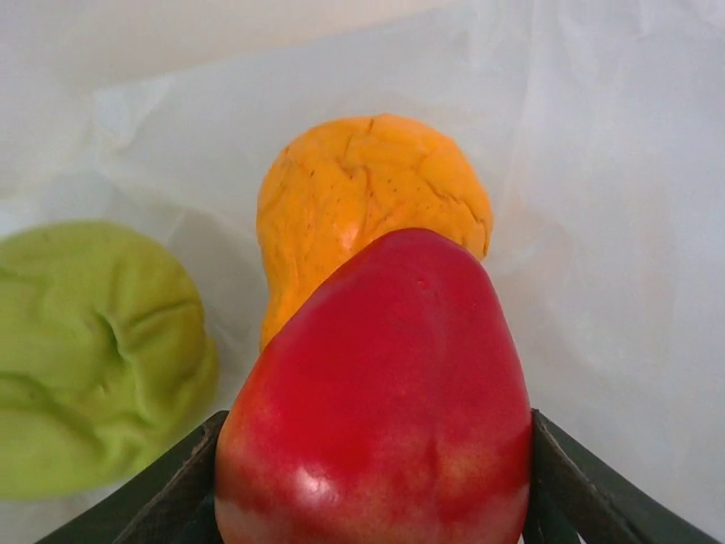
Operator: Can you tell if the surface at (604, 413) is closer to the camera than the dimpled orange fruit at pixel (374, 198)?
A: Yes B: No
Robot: B
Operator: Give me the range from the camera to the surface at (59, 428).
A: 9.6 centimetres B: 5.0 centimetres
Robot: A
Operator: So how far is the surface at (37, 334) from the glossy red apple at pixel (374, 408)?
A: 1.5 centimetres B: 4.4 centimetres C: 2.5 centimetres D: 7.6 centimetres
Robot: D
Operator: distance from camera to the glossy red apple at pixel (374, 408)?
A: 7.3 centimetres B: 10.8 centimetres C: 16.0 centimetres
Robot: A
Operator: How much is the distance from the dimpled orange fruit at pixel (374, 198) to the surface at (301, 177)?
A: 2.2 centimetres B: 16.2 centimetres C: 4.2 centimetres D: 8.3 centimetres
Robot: A
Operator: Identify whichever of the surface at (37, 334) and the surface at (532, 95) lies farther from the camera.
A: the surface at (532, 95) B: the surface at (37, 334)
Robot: A
